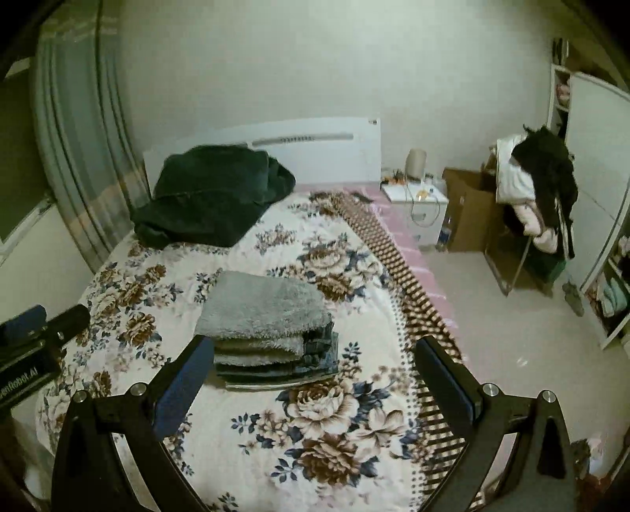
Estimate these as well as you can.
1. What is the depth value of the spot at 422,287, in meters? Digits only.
0.833
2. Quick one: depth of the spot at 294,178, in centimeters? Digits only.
147.2
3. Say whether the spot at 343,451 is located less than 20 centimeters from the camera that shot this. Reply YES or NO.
NO.
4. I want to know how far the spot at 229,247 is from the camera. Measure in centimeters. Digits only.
106.5
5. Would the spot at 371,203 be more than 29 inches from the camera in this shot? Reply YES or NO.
YES.
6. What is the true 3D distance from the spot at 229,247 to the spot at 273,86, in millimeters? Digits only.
1082
